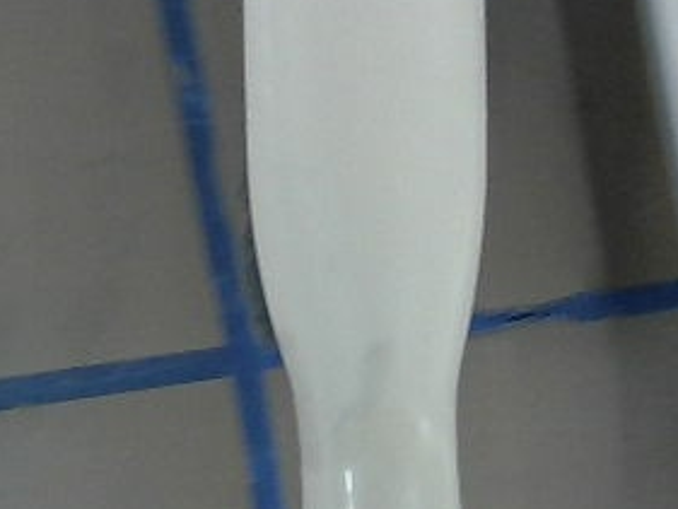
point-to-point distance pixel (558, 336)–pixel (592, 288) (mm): 19
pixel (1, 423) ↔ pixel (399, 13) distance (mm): 225
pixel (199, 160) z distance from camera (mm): 355
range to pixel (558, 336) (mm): 369
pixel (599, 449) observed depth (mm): 370
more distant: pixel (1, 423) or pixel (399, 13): pixel (1, 423)
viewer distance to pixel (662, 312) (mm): 374
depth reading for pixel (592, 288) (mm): 371
